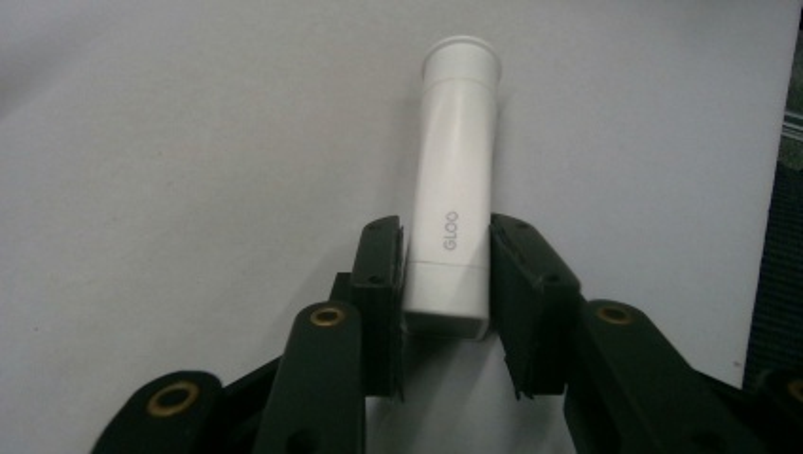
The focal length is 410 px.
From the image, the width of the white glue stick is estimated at 0.017 metres.
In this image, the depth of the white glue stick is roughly 0.095 metres.
